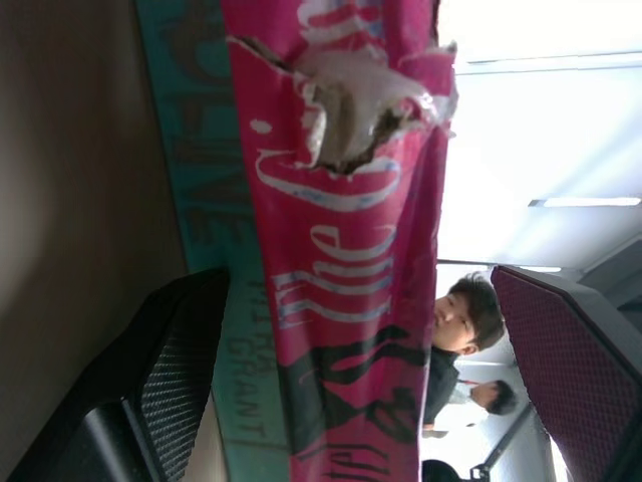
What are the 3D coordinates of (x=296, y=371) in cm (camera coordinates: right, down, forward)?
(-0.5, 2.8, 8.6)

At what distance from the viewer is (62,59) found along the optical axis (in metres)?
0.07

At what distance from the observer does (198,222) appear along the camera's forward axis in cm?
9.8

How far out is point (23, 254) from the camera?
0.06 meters

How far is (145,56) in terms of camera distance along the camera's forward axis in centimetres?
8.4

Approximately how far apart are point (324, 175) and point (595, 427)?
0.06 metres

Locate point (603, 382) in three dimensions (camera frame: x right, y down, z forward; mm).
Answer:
(46, 23, 63)

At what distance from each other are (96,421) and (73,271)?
0.090 feet

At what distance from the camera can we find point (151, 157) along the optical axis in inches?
3.46

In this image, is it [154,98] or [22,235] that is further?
[154,98]

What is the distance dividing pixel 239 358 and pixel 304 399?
0.03 metres

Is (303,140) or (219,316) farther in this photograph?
(219,316)

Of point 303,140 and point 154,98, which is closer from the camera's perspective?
point 303,140

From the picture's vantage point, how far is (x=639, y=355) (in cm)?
6.1

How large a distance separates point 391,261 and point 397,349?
25 mm

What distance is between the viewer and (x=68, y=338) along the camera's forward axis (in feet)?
0.22

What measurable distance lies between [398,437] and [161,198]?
8.2 cm

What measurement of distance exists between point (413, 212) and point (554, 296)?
0.109 ft

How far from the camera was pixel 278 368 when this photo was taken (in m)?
0.09

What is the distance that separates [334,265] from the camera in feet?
0.23

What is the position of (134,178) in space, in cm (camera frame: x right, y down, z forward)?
(-3.9, -1.4, 8.3)
